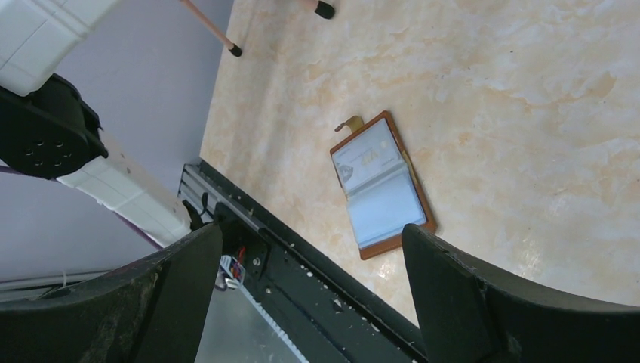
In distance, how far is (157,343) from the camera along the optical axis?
8.7 centimetres

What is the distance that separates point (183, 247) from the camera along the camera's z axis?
4.17 inches

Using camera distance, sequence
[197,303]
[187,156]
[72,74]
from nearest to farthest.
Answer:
1. [197,303]
2. [72,74]
3. [187,156]

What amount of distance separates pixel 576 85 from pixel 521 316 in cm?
29.3

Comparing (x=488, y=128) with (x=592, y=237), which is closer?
(x=592, y=237)

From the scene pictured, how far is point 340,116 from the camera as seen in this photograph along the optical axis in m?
0.458

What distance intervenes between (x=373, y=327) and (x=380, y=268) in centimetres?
7.3

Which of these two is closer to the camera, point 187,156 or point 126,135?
point 126,135

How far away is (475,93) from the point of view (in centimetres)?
32.9

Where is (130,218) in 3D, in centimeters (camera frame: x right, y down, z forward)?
(-25.0, 4.6, 42.6)

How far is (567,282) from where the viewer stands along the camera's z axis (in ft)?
0.877

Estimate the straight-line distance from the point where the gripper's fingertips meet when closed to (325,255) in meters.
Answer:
0.331

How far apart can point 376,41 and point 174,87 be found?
20.06 inches

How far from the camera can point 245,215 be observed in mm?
616

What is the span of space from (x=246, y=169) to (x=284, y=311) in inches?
10.55

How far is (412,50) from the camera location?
0.382m

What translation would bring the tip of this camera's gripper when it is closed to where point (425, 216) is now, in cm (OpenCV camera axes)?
(11.6, 1.5, 20.0)

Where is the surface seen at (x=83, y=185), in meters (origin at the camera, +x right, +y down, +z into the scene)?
(-0.260, 0.002, 0.354)

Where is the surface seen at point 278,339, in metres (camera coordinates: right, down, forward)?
(-0.066, 0.248, 0.518)

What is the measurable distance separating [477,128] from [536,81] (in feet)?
0.207

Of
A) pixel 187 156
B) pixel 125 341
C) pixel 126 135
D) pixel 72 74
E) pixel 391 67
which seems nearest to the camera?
pixel 125 341

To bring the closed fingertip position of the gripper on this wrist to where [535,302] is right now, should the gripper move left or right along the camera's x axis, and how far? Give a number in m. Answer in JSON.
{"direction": "right", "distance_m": 0.046}

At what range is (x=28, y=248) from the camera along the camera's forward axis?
668 millimetres

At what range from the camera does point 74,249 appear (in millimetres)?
725

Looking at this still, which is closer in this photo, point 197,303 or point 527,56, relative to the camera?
point 197,303

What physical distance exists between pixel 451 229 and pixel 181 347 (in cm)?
29.8

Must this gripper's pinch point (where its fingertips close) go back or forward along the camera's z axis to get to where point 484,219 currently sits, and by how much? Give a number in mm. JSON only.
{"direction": "forward", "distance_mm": 167}
